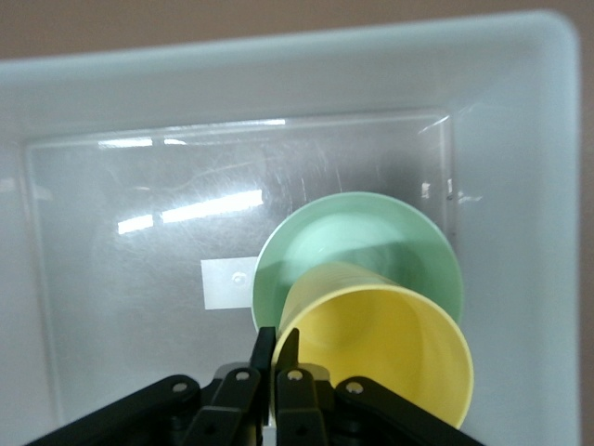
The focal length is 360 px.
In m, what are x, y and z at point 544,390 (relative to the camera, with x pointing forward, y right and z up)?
(0.170, 0.116, -0.078)

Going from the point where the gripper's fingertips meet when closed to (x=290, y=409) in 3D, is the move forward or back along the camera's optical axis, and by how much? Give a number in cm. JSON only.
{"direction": "back", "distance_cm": 6.9}

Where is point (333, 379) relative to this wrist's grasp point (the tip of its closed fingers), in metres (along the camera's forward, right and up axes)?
(0.038, 0.029, -0.024)

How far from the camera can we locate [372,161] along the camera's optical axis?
0.240 m

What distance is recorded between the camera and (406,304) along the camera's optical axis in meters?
0.187

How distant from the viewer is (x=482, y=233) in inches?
8.51

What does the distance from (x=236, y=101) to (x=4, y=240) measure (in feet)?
0.585

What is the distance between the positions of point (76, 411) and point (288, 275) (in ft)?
0.620

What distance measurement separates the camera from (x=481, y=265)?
0.220m

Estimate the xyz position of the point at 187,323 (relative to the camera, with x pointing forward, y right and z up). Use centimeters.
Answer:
(25.4, -8.0, -6.9)

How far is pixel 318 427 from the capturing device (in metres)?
0.087

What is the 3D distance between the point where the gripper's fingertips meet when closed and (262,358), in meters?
0.035

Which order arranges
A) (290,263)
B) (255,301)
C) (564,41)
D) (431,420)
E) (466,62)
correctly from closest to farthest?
(431,420), (564,41), (466,62), (255,301), (290,263)

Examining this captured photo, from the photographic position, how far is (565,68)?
5.53 inches

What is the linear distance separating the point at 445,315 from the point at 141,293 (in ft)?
0.665

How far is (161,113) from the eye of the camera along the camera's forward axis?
218 millimetres

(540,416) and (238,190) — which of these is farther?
(238,190)

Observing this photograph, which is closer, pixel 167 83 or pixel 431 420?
pixel 431 420

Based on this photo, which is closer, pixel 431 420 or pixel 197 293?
pixel 431 420

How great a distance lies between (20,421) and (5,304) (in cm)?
8.1

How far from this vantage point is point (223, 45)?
144mm

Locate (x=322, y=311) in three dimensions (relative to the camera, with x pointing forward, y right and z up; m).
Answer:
(0.226, 0.014, -0.053)

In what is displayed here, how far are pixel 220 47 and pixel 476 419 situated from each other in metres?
0.271

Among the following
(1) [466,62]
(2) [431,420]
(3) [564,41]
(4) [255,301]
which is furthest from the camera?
(4) [255,301]

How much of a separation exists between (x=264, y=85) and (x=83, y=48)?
149 millimetres

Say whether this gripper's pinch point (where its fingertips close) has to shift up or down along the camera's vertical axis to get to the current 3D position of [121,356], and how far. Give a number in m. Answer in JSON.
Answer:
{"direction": "down", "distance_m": 0.031}

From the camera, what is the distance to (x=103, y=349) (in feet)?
0.848
